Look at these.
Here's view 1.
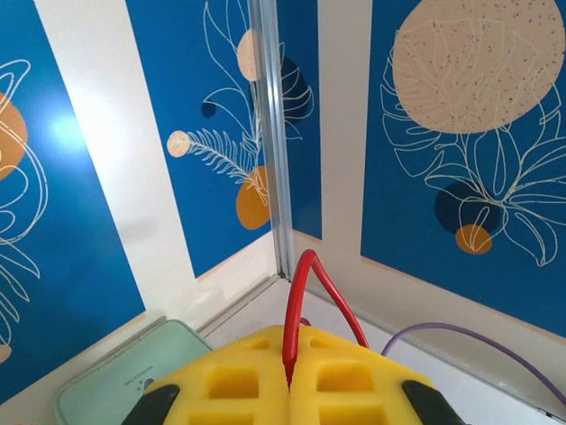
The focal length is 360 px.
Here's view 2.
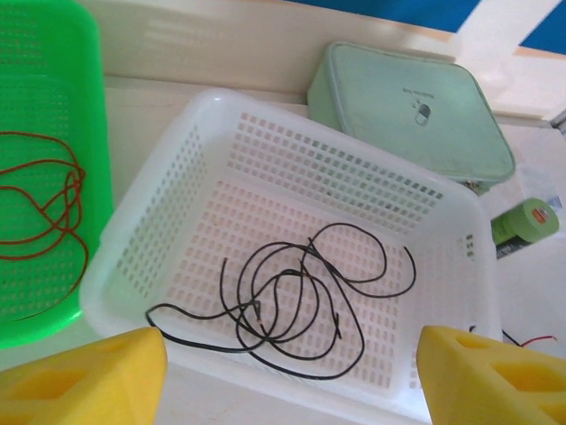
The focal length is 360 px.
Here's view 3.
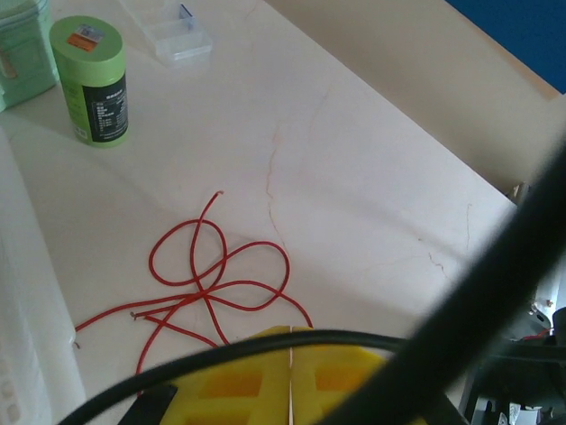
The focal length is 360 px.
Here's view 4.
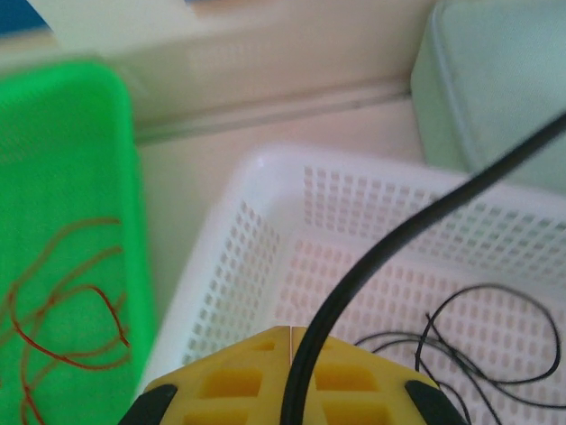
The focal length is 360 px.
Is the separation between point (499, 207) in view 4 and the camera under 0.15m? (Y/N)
N
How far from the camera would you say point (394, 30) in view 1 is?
~0.578m
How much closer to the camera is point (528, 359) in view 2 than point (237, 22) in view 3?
0.425m
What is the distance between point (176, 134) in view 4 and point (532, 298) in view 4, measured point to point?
~0.402m
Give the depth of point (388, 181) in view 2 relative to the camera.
~0.407m
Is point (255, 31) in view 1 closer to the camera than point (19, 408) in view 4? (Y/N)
N
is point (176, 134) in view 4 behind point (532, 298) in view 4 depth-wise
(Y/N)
Y
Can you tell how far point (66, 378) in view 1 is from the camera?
~0.633m
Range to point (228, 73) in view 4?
~0.385m
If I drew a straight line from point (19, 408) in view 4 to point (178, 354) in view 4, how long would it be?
~0.213m
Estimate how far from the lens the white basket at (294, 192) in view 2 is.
~0.442m
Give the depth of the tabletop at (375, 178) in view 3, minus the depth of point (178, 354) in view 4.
0.221m
